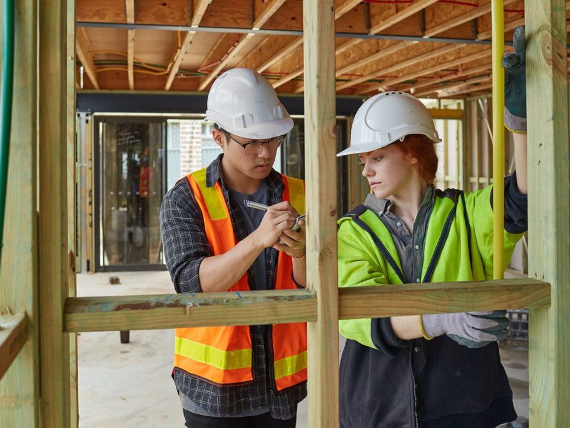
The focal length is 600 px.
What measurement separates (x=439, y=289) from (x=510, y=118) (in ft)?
1.43

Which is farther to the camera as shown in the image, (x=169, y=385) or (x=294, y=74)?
(x=294, y=74)

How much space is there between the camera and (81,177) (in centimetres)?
790

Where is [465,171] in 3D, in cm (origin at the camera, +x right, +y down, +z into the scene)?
(269, -63, 895)

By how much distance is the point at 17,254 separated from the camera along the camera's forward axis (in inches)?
35.3

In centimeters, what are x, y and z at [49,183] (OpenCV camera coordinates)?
(-37, -5, 94)

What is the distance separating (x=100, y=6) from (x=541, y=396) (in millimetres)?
3698

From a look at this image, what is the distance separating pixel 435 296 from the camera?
3.47 ft

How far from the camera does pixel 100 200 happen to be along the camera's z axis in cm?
800

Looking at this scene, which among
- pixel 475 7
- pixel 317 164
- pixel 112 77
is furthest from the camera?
pixel 112 77

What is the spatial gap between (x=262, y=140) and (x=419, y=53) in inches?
158

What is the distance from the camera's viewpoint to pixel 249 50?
19.0ft

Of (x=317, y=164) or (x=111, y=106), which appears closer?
(x=317, y=164)

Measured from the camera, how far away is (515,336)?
188 inches

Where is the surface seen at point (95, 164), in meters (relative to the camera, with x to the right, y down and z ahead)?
(-2.50, -0.65, 7.95)

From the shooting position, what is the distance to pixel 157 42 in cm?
563

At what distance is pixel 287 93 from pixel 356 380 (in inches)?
271

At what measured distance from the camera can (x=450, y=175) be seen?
9.40 metres

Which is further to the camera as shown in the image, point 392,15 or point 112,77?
point 112,77

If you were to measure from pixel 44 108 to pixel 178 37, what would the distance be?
438 centimetres

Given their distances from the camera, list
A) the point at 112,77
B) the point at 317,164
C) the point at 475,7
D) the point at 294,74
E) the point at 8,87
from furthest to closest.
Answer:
the point at 112,77, the point at 294,74, the point at 475,7, the point at 317,164, the point at 8,87

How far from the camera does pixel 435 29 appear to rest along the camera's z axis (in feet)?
14.0

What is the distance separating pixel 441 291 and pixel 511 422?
2.48 feet
